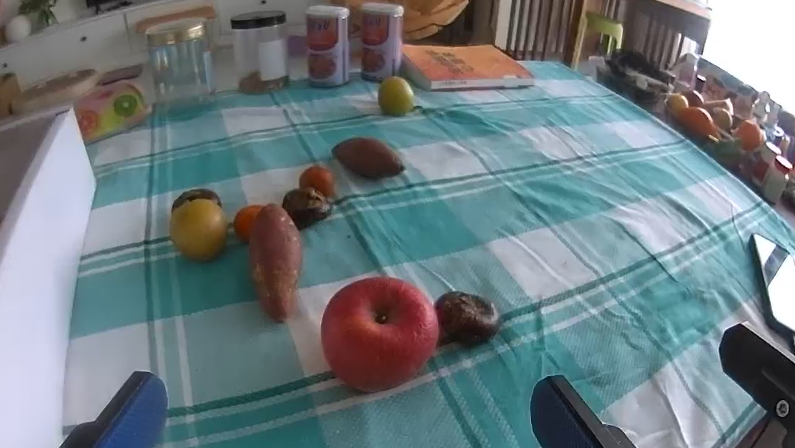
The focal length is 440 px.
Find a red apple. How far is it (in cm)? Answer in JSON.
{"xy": [377, 327], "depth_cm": 23.7}
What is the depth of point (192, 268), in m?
0.34
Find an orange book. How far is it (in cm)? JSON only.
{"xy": [429, 65], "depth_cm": 65.2}
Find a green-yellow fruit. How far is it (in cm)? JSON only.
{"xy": [397, 98], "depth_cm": 54.4}
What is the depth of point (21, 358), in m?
0.20
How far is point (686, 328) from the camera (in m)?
0.29
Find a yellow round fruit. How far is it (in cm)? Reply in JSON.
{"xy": [199, 227], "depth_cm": 32.7}
